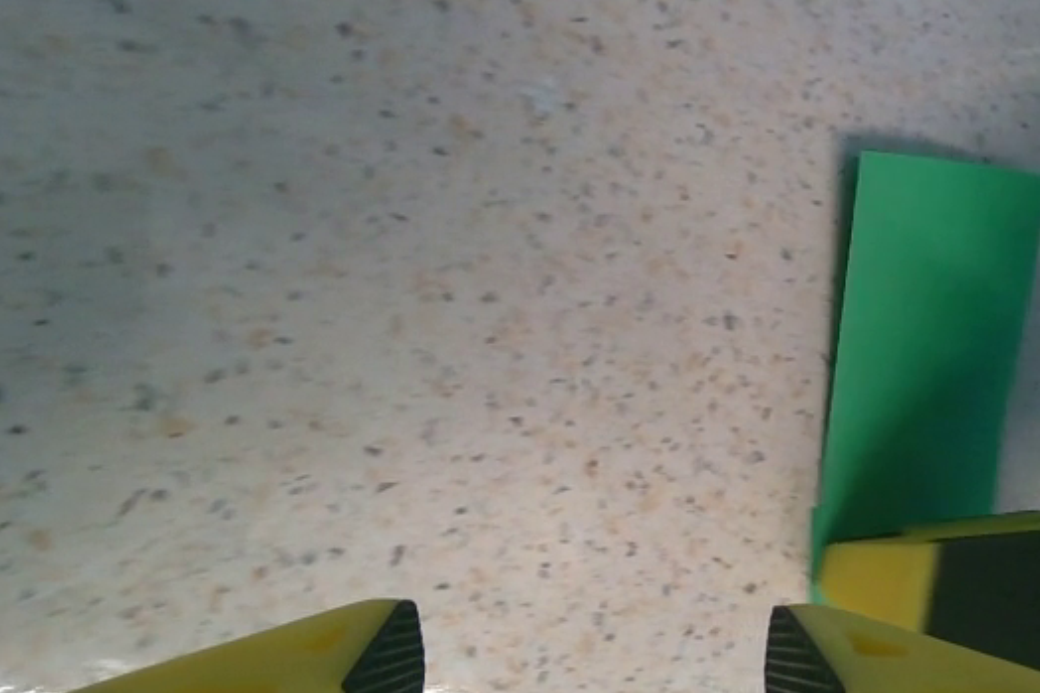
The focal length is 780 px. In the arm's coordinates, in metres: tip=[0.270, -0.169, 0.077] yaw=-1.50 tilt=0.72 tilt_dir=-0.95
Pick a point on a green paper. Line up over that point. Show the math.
Green paper: at (943, 251)
Spot straight below the gripper: (383, 499)
Gap right in the image ≈ 0.179 m
Gap up in the image ≈ 0.048 m
Image right, in the arm's axes = (cos(yaw), sin(yaw)) = (cos(-1.50), sin(-1.50)) = (0.071, -0.997)
Image up, in the arm's axes = (-sin(yaw), cos(yaw)) = (0.997, 0.071)
Move = gap right · image right + gap up · image up = 0.179 · (0.071, -0.997) + 0.048 · (0.997, 0.071) = (0.061, -0.175) m
New position = tip + move = (0.270, -0.169) + (0.061, -0.175) = (0.331, -0.344) m
Distance to move = √(0.061² + (-0.175)²) = 0.185 m
Lined up before the move (within 0.02 m)? 0.185 ≥ 0.02, so no
